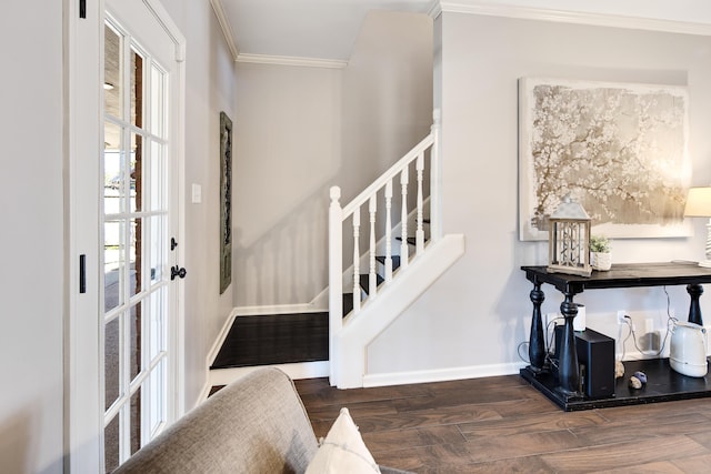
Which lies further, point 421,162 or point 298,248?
point 298,248

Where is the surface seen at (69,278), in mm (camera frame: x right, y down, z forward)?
(-699, 100, 954)

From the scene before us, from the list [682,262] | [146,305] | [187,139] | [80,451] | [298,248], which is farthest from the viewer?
[298,248]

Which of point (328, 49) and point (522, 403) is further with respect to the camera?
point (328, 49)

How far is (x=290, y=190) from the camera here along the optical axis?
3.84 metres

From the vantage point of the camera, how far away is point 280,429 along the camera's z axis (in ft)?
2.78

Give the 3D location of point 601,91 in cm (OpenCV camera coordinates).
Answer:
(178, -105, 283)

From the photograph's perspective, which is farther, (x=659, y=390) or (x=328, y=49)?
(x=328, y=49)

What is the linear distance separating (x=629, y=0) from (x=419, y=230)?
2.10 m

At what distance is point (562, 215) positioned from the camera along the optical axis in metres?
2.54

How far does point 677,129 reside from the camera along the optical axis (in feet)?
9.69

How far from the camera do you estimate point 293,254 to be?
3881mm

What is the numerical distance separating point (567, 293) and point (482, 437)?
995 mm

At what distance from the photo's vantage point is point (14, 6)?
764mm

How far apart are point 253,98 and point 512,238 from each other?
2650 millimetres

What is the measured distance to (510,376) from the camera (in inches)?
110

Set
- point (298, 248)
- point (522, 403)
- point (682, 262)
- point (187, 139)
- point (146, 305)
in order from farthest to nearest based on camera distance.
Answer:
point (298, 248) → point (682, 262) → point (522, 403) → point (187, 139) → point (146, 305)

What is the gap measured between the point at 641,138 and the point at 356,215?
2.21 meters

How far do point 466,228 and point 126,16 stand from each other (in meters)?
2.24

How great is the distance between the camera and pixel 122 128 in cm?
133

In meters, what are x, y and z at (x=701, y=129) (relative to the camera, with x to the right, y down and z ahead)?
(2.68, -0.83, 3.03)

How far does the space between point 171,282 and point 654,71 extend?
3.65 meters

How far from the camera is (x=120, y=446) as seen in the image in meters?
1.34
